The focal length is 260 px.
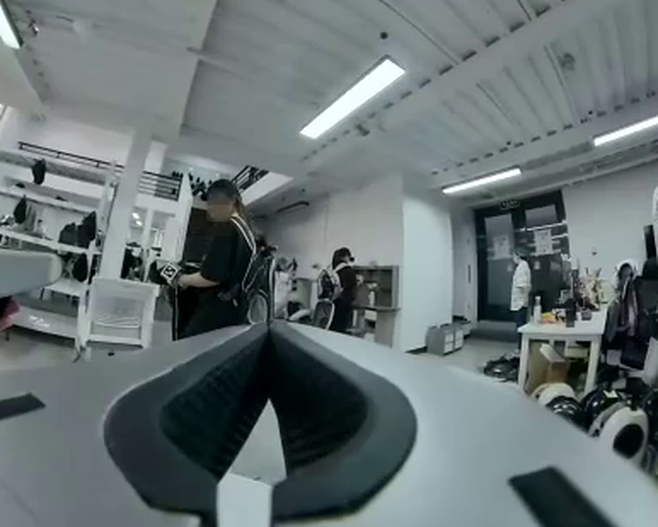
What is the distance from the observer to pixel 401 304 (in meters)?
4.096

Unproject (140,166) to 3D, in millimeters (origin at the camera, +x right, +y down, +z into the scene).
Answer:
(-2379, -1149, 2535)

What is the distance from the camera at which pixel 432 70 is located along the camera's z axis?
198.1 cm

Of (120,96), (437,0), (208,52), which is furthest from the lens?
(120,96)

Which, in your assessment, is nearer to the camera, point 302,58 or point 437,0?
point 437,0

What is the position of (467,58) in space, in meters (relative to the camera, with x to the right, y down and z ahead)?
(1.364, -1.712, 1.784)

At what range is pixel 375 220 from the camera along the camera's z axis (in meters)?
4.553

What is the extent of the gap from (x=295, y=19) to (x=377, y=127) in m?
1.521

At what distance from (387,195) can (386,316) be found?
6.519ft

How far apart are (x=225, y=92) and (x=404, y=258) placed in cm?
346.4

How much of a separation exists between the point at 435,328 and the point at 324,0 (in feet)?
15.398

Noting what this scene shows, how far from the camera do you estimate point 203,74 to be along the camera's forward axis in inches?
73.95

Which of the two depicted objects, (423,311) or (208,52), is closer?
(208,52)

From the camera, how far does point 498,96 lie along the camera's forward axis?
2.319 meters

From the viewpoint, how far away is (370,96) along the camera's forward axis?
5.896 feet

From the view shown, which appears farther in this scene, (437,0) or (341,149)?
(341,149)

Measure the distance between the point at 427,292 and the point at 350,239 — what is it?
1644mm

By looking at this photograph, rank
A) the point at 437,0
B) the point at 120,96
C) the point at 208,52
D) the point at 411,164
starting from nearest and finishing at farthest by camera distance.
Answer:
1. the point at 437,0
2. the point at 208,52
3. the point at 120,96
4. the point at 411,164

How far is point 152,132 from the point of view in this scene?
8.374 feet

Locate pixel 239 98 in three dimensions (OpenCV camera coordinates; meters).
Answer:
(-0.943, -1.804, 2.312)

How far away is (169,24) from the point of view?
1215 millimetres

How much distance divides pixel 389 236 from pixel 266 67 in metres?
3.191

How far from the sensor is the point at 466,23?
1410mm
